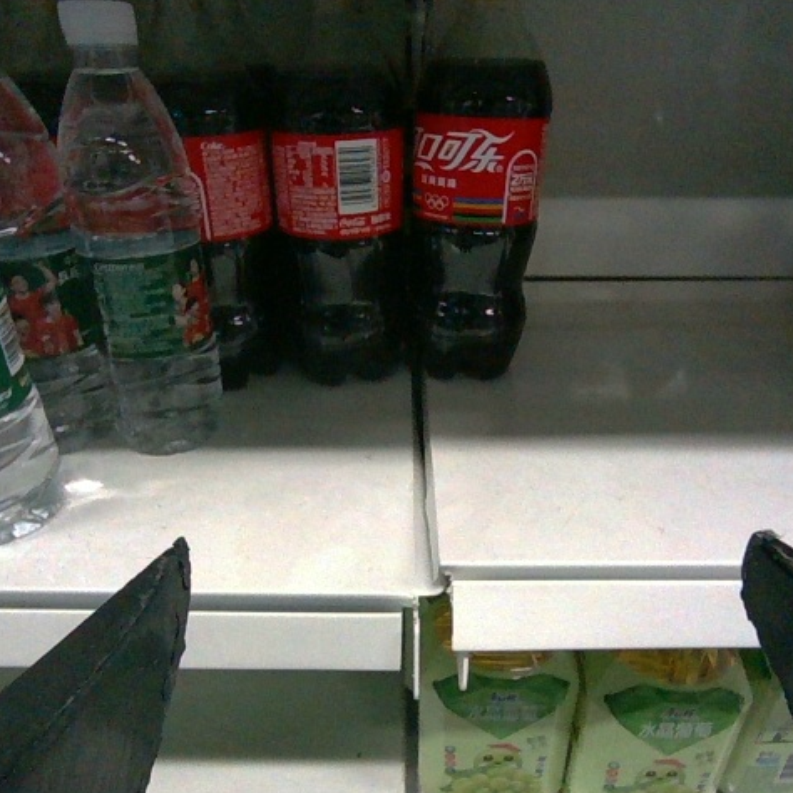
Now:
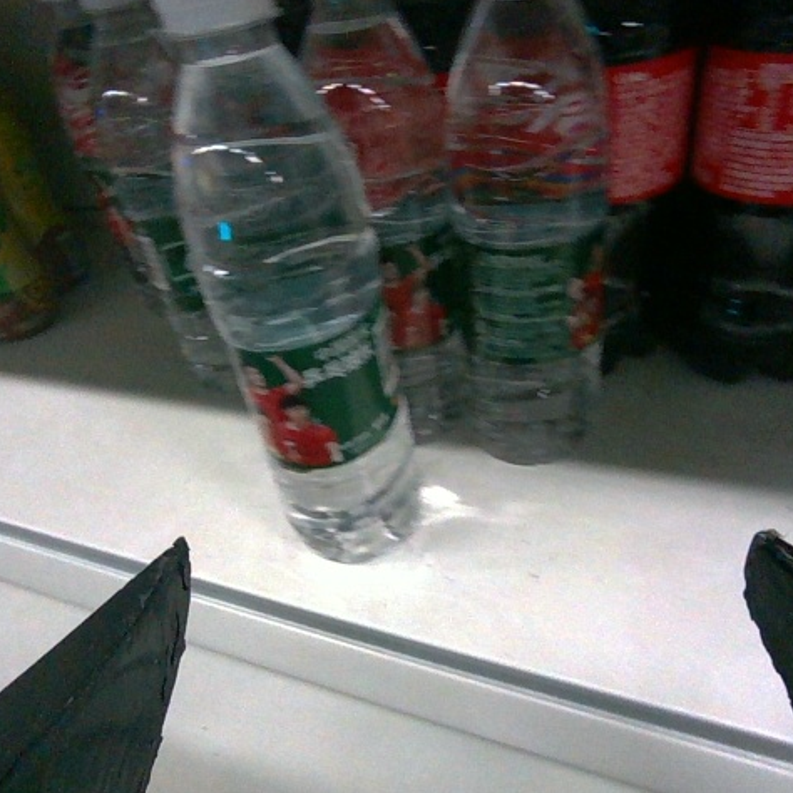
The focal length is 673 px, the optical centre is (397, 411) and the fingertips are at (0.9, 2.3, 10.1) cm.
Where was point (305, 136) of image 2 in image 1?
out of view
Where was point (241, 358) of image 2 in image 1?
out of view
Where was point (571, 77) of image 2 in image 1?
[149, 135]
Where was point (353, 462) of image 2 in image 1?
out of view
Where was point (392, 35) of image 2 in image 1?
[5, 95]
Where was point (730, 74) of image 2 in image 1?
[282, 149]
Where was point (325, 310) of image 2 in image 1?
out of view
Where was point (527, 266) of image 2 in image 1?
[134, 273]
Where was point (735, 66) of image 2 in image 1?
[284, 143]
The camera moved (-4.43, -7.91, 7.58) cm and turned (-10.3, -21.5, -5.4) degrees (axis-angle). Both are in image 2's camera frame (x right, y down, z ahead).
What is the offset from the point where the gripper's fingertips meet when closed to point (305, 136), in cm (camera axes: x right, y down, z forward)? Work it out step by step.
In image 1: out of view, so can't triangulate
Depth by eye ≈ 20.2 cm
Right of the camera = (x - centre x) × depth / focal length = (305 - 397) × 20.2 / 673 = -2.8 cm
Down from the camera = (y - centre y) × depth / focal length = (136 - 411) × 20.2 / 673 = -8.3 cm
From the fingertips = (right, down, depth) - fingertips = (-2.8, -8.3, 20.2) - (0.9, 2.3, 10.1) = (-3.7, -10.6, 10.1) cm
Between the fingers? no
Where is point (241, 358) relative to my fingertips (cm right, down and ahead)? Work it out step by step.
In image 1: out of view, so can't triangulate
Depth by eye ≈ 23.1 cm
Right of the camera = (x - centre x) × depth / focal length = (241 - 397) × 23.1 / 673 = -5.4 cm
Down from the camera = (y - centre y) × depth / focal length = (358 - 411) × 23.1 / 673 = -1.8 cm
From the fingertips = (right, down, depth) - fingertips = (-5.4, -1.8, 23.1) - (0.9, 2.3, 10.1) = (-6.3, -4.1, 13.0) cm
Between the fingers? no
